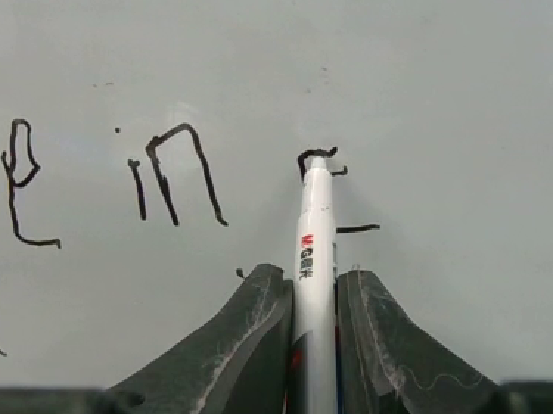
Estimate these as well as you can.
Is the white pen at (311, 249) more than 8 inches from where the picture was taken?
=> Nope
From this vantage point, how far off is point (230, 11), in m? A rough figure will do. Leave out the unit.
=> 0.19
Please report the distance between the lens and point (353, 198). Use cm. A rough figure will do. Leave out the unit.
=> 21
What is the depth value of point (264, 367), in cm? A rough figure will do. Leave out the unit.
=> 9
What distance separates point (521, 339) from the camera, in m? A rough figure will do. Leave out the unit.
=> 0.21
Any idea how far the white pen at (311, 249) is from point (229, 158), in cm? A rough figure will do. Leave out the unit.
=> 7
